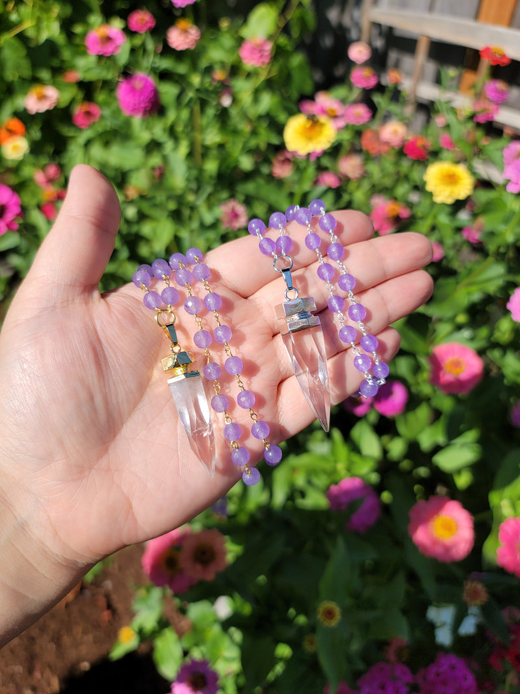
### distance camera the pink zinnia flower at [442, 529]
Use centimeters. A rough figure will do. Digits only.
59

### What is the depth value of the yellow flower at [448, 182]? Use centimeters. A rough figure will do. Digits only.
72

### How far is the pink zinnia flower at [442, 529] located from the yellow flower at [448, 182]? Use centimeters. A rough figure will do. Digits only.
37

### Along the viewing direction, how far away is point [19, 548]? Use centimeters. A rough figure will do. Digits only.
54

